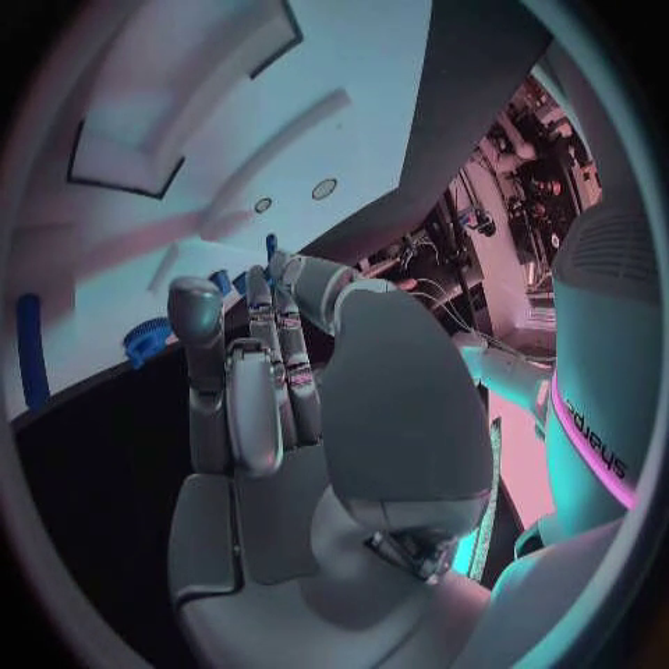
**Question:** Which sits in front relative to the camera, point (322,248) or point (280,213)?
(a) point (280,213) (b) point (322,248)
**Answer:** a

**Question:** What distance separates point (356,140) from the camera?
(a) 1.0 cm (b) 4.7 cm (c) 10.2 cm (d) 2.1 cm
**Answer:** c

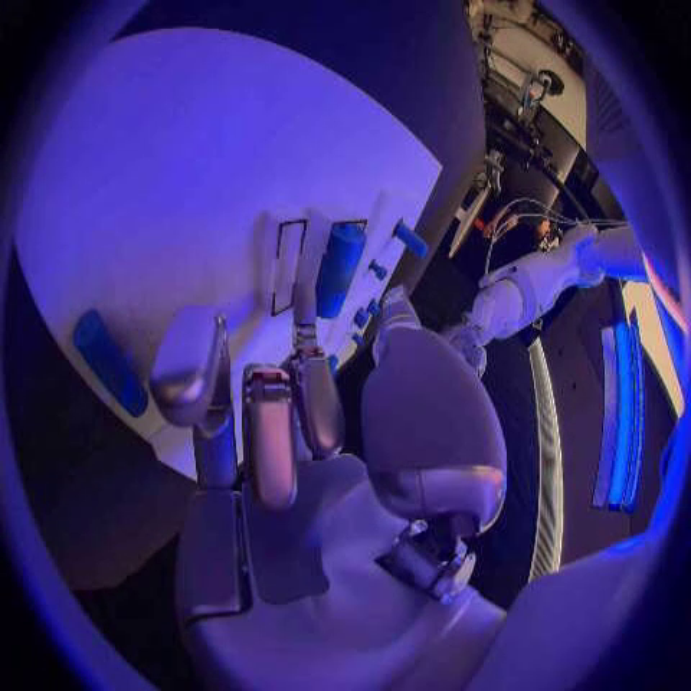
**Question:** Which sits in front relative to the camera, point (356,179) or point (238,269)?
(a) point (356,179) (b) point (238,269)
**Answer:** b

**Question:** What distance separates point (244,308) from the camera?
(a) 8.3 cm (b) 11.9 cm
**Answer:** b

